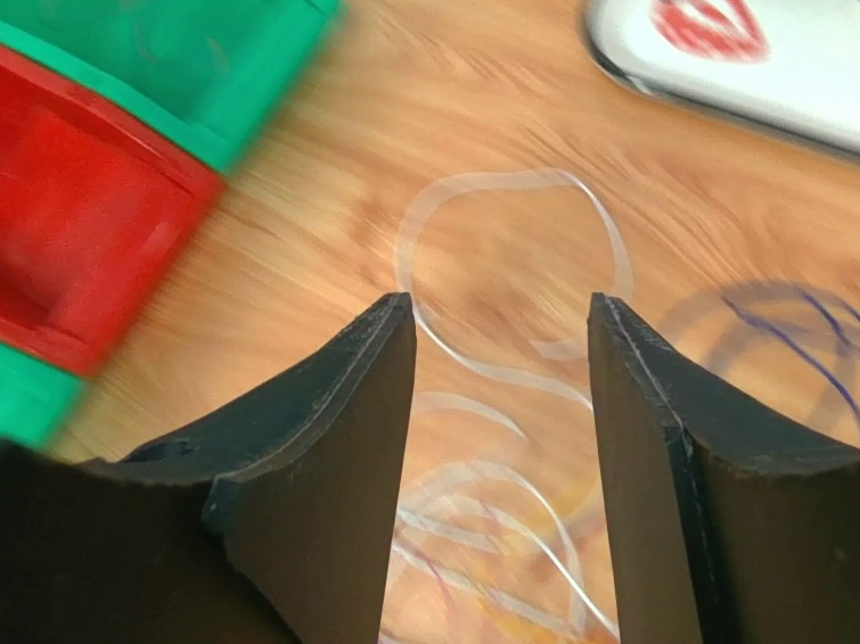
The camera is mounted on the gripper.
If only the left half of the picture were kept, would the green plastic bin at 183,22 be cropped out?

no

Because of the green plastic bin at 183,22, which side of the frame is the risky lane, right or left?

left

